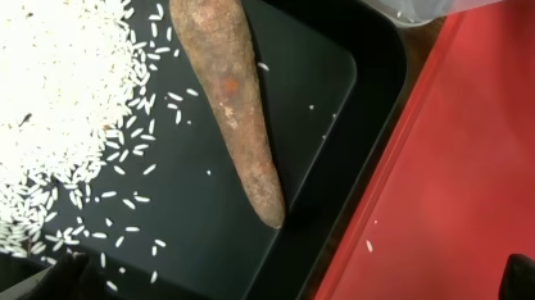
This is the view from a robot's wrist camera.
<question>Should the TCP slide left or right to align with the red tray at pixel (479, 194)?</question>
<answer>Right</answer>
<question>my fingertips and the black tub at pixel (234, 267): how far apart? Use inches.</question>
<answer>5.1 inches</answer>
<question>how much further forward from the jaw tips to the red tray at pixel (479, 194)
Use inches.</question>
<answer>5.2 inches</answer>
